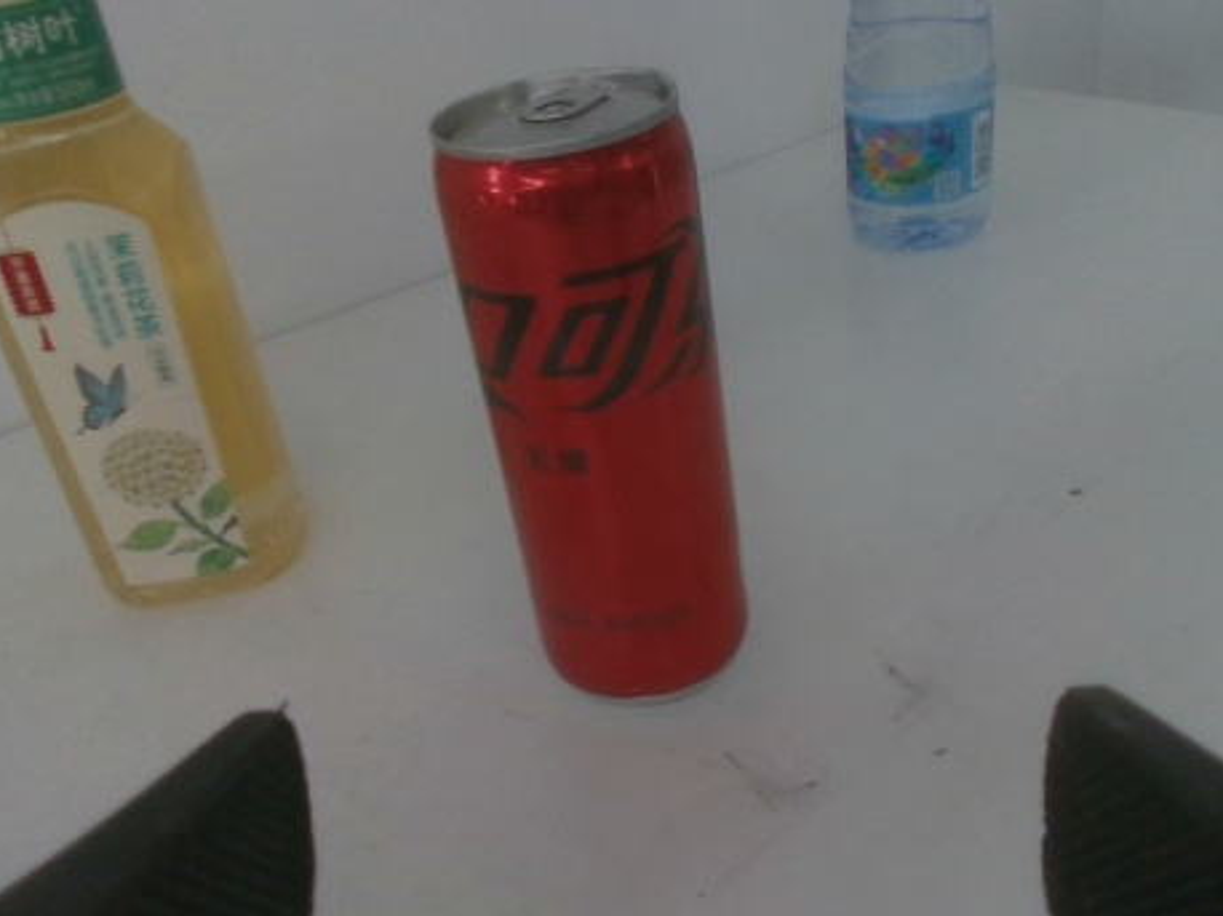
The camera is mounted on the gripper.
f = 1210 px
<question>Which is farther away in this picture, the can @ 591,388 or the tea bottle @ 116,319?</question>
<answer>The tea bottle</answer>
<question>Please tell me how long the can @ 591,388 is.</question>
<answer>14.8 cm</answer>
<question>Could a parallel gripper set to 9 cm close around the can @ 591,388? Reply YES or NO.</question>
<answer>YES</answer>
